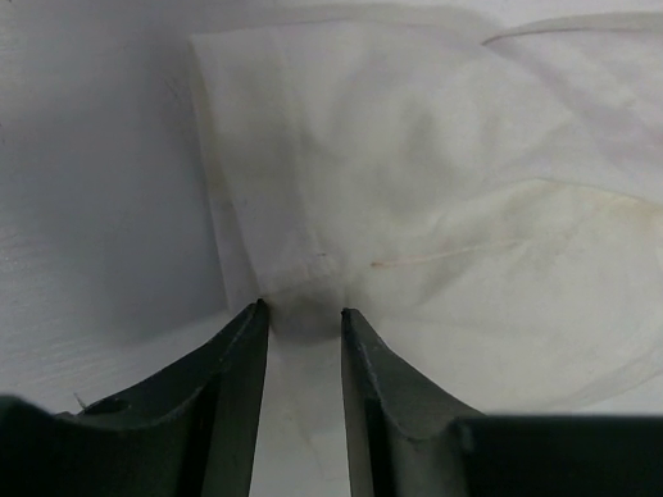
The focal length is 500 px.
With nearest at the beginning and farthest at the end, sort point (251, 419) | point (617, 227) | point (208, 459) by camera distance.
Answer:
point (208, 459) < point (251, 419) < point (617, 227)

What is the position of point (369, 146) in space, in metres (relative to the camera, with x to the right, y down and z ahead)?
(0.010, -0.027, 0.135)

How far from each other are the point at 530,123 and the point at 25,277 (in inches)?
5.44

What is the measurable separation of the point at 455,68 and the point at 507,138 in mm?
23

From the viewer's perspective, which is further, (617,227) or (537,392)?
(537,392)

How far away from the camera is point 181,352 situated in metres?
0.156

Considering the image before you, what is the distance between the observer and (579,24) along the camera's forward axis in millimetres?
166

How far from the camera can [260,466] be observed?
19.3 centimetres

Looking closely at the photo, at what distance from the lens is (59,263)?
0.422ft

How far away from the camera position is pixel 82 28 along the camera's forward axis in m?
0.109

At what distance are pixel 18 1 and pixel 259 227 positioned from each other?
2.94 inches

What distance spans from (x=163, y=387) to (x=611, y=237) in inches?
5.73

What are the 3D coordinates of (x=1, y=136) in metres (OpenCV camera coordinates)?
(-0.074, -0.025, 0.111)

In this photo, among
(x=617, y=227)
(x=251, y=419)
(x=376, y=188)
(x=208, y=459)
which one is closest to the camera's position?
(x=208, y=459)

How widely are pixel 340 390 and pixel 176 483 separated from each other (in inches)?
4.88

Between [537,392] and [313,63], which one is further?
[537,392]

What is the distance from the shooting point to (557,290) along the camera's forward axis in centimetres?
16.5

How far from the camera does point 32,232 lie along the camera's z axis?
122 millimetres

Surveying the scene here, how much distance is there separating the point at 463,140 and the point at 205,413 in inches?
3.76

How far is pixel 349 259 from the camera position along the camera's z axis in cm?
15.1

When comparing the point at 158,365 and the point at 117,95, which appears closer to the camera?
the point at 117,95

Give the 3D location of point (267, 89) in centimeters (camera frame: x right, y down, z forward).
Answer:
(-1.6, -4.0, 12.6)

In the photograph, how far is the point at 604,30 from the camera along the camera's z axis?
0.169 metres
